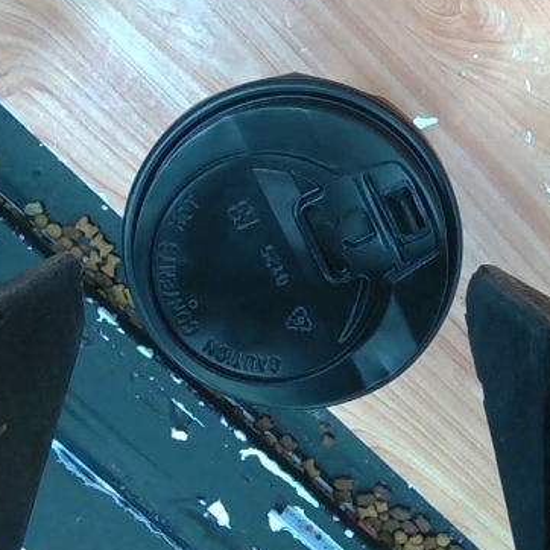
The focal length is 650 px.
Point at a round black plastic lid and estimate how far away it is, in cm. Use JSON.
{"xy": [293, 240], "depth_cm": 15.9}
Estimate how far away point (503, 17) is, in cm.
26.3
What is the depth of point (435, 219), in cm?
15.7
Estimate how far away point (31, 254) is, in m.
0.293
